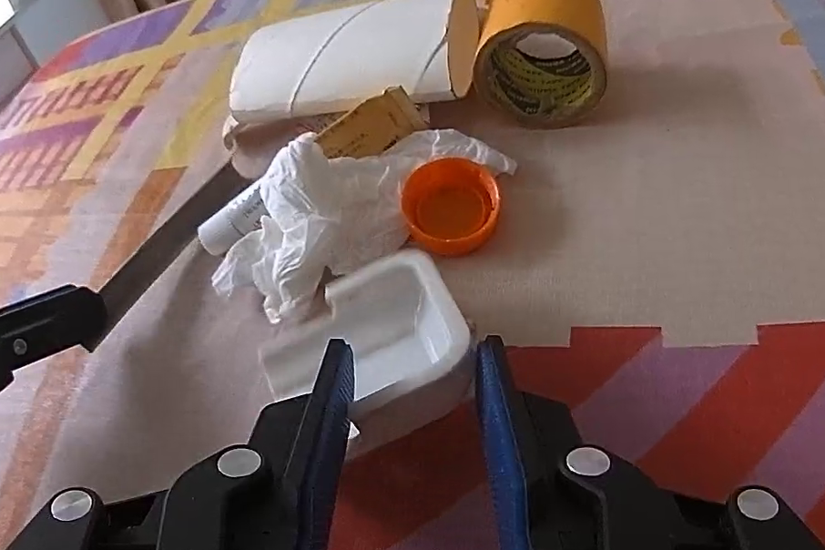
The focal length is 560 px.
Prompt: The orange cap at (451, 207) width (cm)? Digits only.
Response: 3.1

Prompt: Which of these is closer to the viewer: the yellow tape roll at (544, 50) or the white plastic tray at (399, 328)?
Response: white plastic tray

